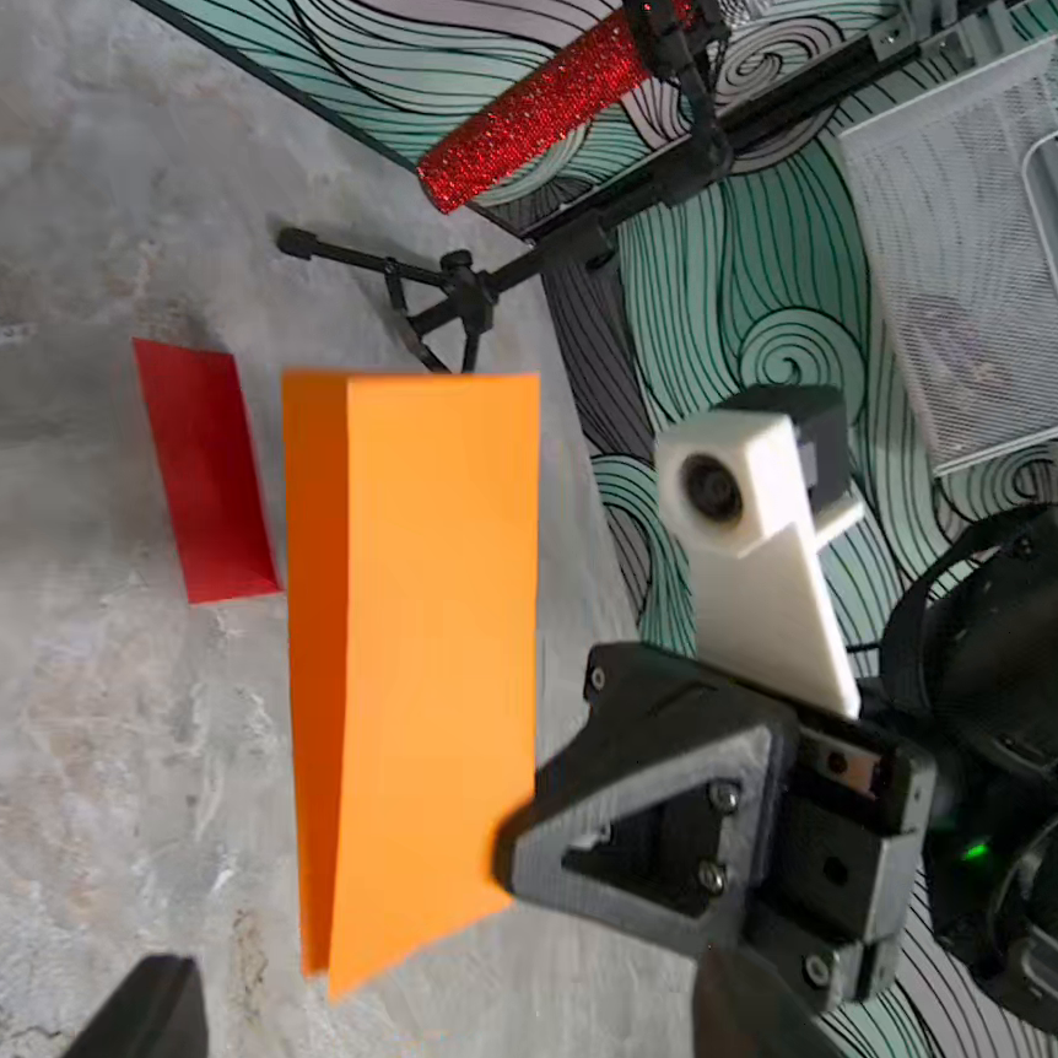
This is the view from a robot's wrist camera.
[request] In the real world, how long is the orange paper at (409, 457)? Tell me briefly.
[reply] I'd say 119 millimetres.
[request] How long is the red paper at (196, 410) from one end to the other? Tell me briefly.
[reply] About 119 millimetres, I think.
